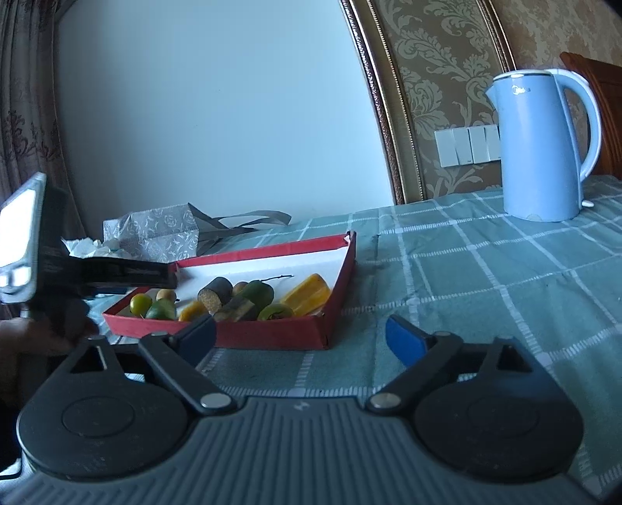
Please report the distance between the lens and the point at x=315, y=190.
I'd say 79.1cm.
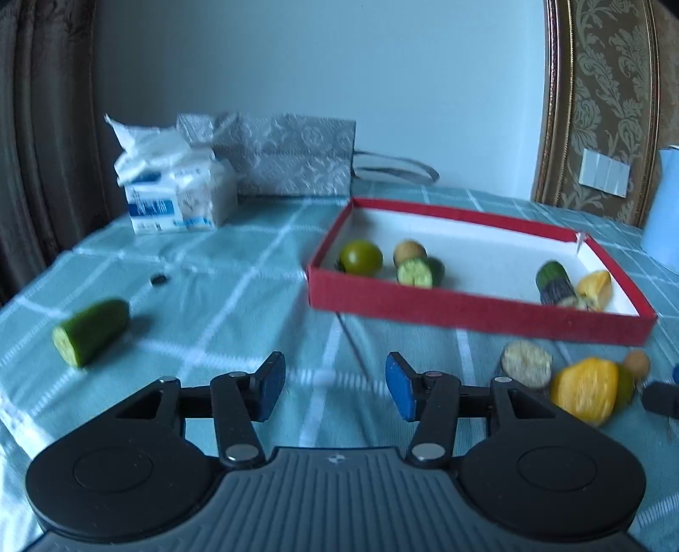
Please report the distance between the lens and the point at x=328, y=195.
I'd say 46.3cm.
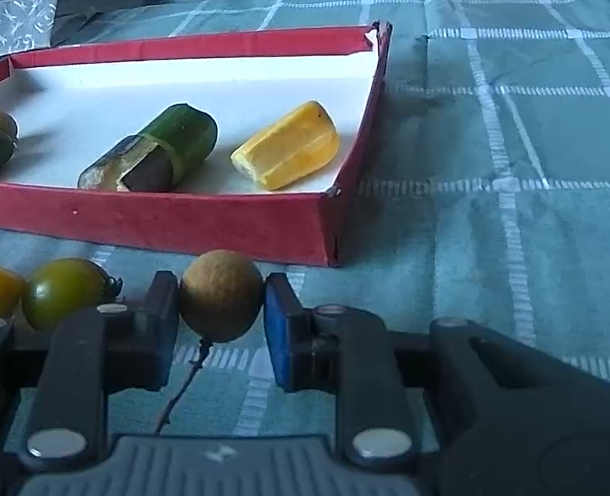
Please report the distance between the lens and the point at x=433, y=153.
I'd say 27.9cm.
